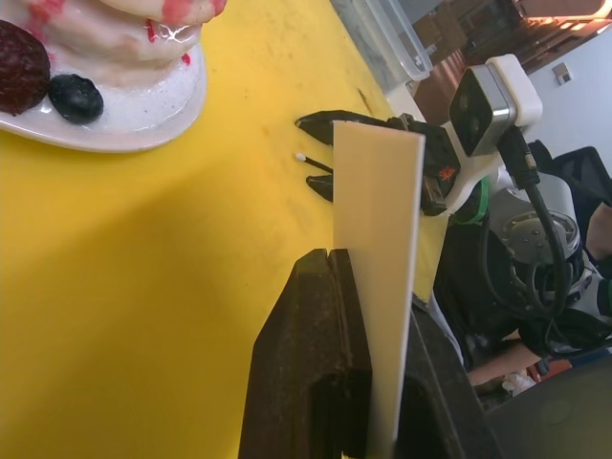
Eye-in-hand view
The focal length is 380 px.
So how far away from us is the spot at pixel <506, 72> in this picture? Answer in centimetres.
20.8 cm
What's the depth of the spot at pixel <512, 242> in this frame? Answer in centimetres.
28.2 cm
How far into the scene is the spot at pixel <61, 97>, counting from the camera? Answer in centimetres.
9.7 cm
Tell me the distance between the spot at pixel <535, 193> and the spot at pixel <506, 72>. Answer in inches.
2.7 in
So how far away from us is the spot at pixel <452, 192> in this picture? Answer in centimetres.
27.1 cm
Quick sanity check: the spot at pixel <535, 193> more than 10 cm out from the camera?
Yes
